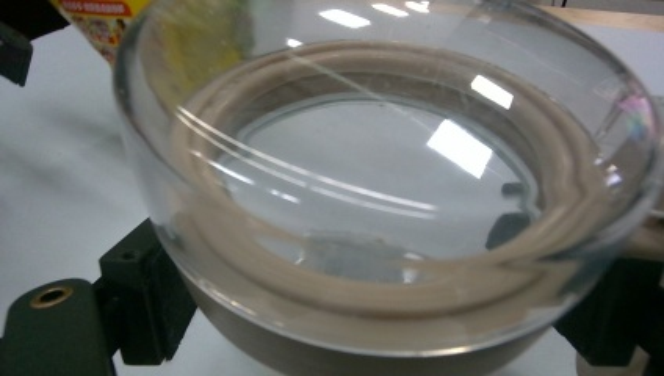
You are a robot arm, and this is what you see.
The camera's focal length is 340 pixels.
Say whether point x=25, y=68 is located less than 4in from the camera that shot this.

No

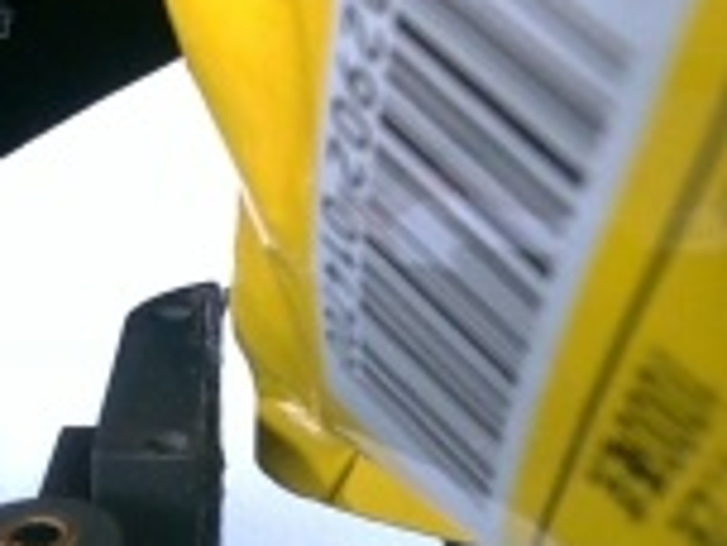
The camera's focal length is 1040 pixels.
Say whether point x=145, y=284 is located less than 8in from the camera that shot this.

No

